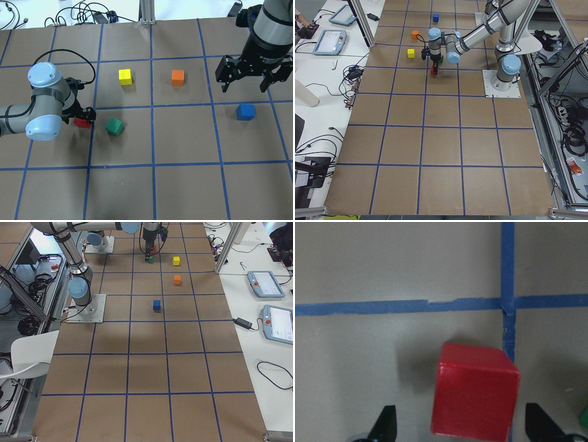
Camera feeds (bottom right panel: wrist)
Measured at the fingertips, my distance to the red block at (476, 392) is 44 millimeters.
